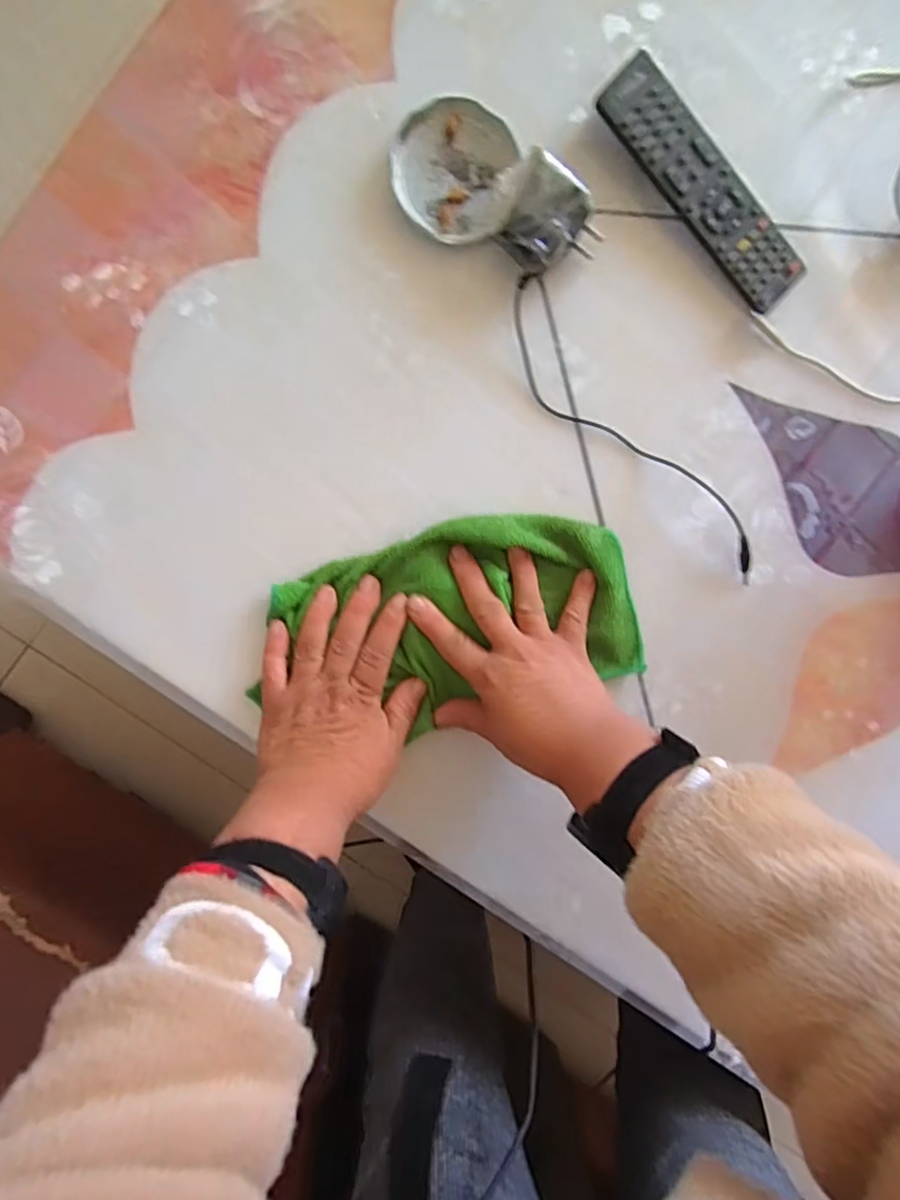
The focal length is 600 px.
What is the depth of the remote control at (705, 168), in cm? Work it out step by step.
Edge pixels: (616, 74), (783, 297)
True span parallel to the image plane ≈ 18.1 cm
Span in the image = √((783 - 616)² + (297 - 74)²) = 279 px
Depth = focal length · true span / span in the image = 600 · 18.1 / 279 = 38.9 cm
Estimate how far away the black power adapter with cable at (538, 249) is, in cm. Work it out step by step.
Edge pixels: (543, 149), (746, 582)
True span parallel to the image plane ≈ 31.8 cm
Span in the image = √((746 - 543)² + (582 - 149)²) = 478 px
Depth = focal length · true span / span in the image = 600 · 31.8 / 478 = 39.9 cm
